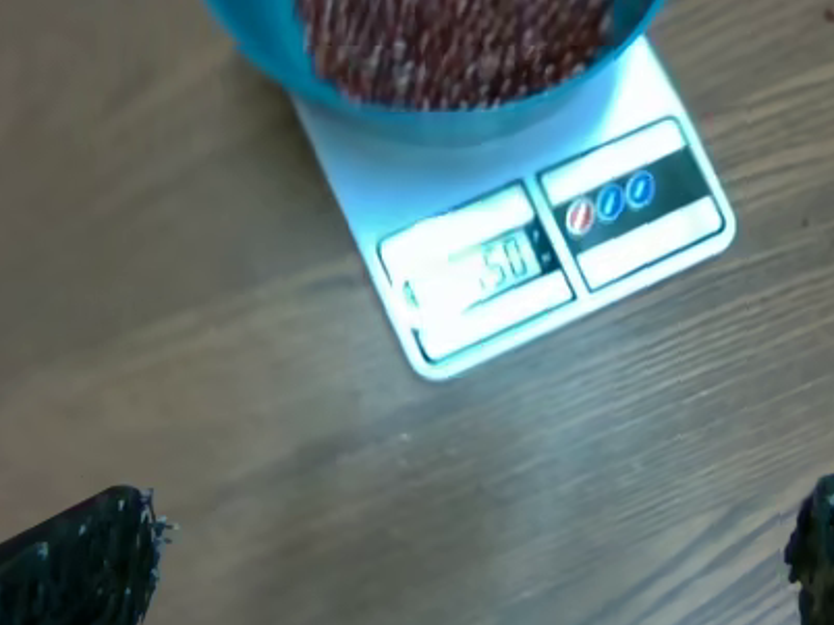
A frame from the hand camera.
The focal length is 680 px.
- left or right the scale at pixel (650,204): right
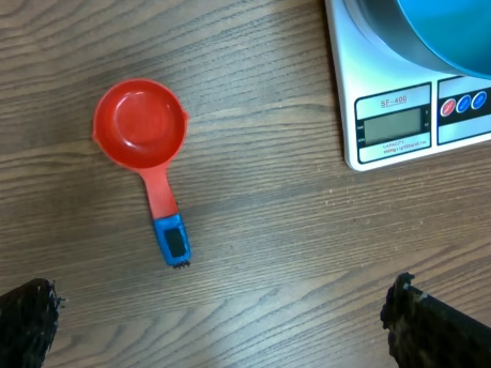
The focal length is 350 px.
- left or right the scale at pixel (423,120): right
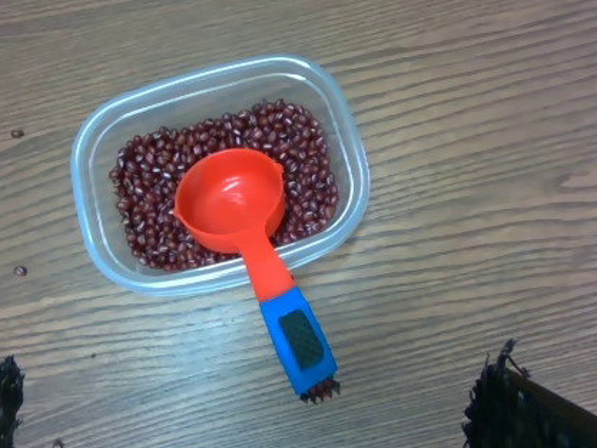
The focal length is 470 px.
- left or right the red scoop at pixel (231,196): left
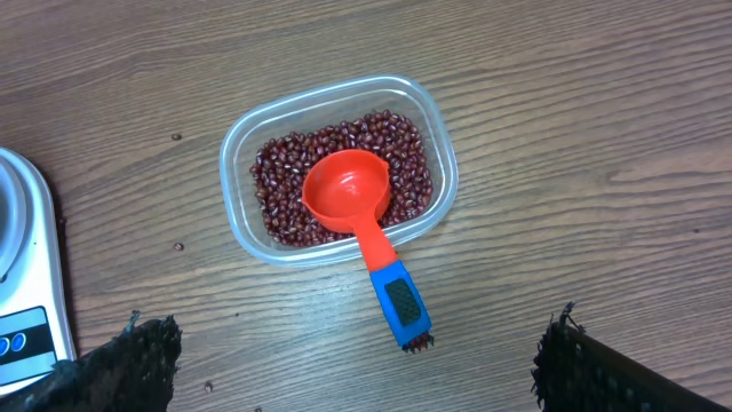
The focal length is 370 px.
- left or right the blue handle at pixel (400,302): right
